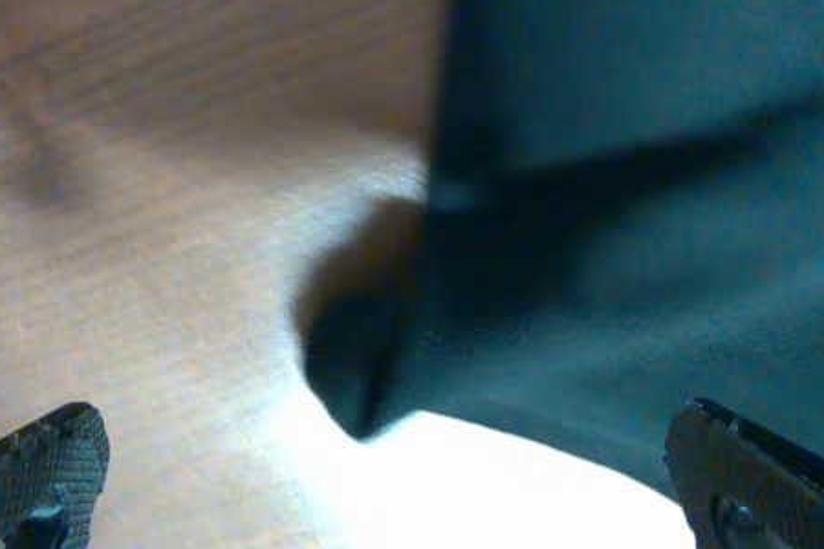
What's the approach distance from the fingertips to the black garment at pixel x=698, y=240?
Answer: around 5.7 cm
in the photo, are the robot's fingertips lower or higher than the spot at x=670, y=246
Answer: lower
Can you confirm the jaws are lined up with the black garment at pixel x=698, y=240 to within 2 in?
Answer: no
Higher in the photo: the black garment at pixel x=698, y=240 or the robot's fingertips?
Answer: the black garment at pixel x=698, y=240
